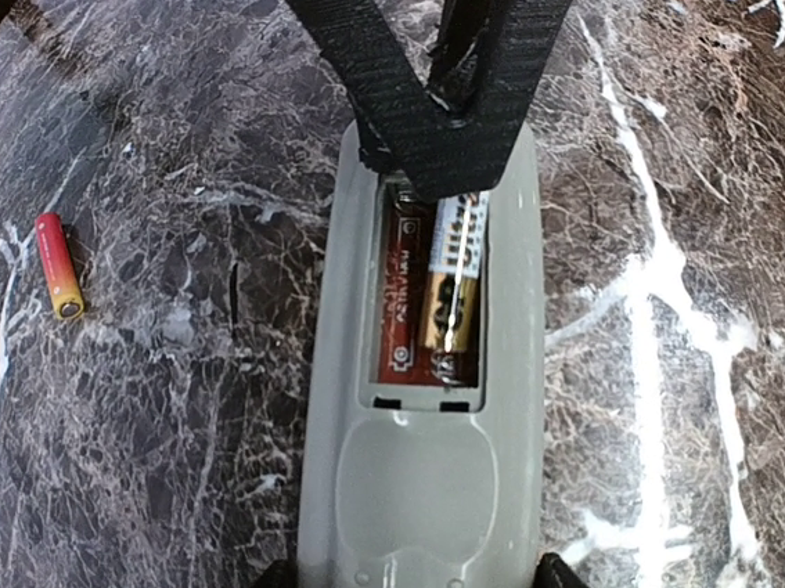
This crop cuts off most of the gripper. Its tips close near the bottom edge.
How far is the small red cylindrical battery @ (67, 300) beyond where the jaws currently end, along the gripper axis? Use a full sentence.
Looking down the gripper's axis, the fingertips are behind the small red cylindrical battery @ (67, 300) by 0.051 metres.
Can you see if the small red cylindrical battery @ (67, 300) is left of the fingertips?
yes
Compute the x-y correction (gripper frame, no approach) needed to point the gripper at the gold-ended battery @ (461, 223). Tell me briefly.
It's 0.008 metres to the right and 0.069 metres up.
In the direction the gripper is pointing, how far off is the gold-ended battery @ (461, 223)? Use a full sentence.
Along the tool axis, the gold-ended battery @ (461, 223) sits beyond the tool tip by 0.030 metres.
